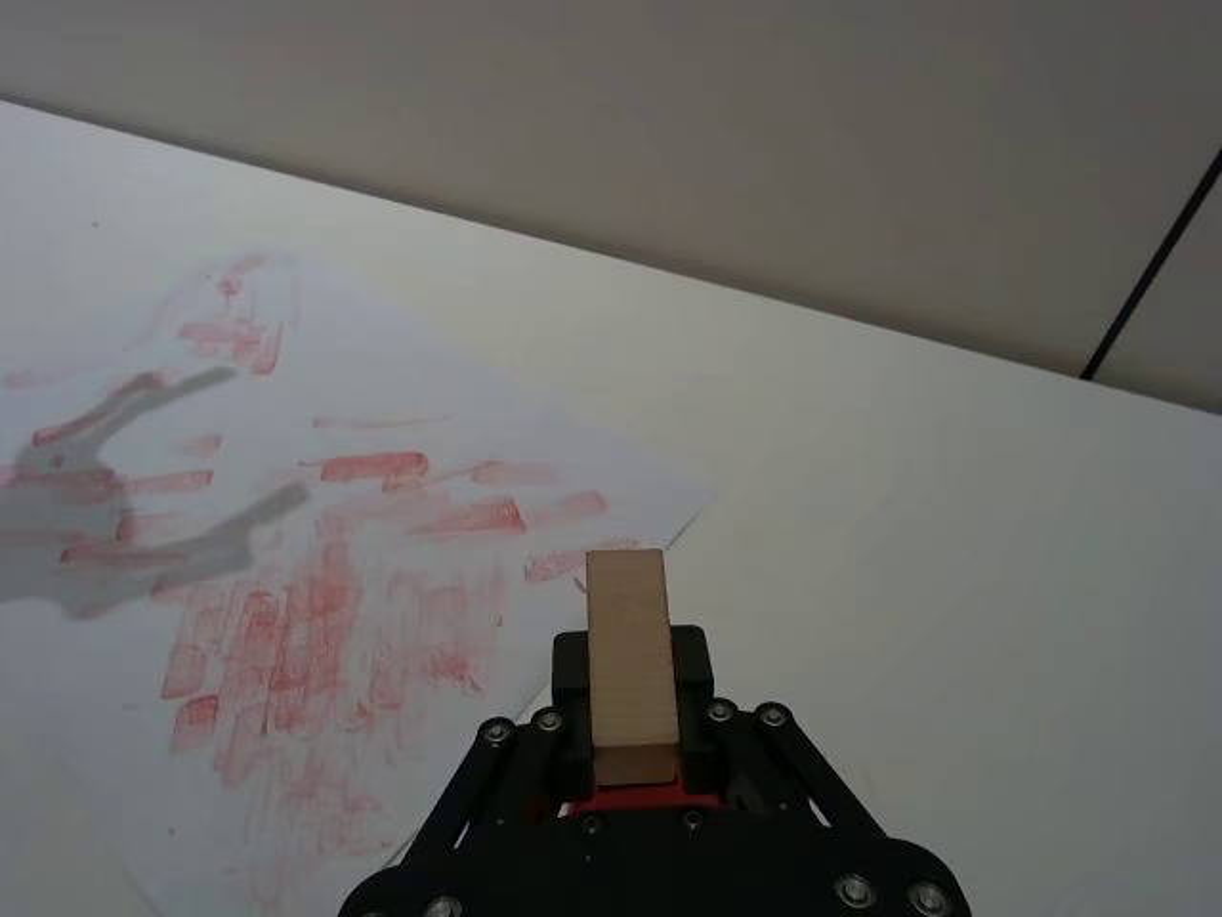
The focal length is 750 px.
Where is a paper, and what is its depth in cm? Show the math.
Location: (294, 533)
Edges: (66, 755), (442, 337)
Size in the image = sqrt((442 - 66)^2 + (755 - 337)^2) = 562 px
Actual size ≈ 20.8 cm
Depth = focal length * actual size / size in the image = 750 * 20.8 / 562 = 27.8 cm
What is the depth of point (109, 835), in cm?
20.8
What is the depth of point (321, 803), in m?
0.215
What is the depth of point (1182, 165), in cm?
28.8
